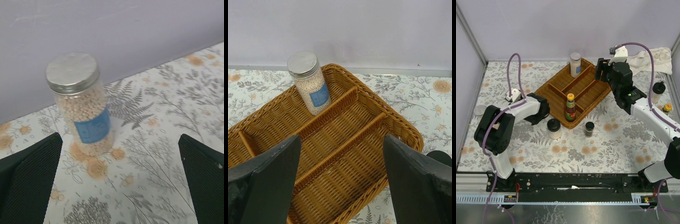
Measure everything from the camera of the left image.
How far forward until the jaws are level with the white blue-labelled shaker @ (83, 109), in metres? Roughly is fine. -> 0.07 m.
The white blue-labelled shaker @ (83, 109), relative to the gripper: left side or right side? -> Left.
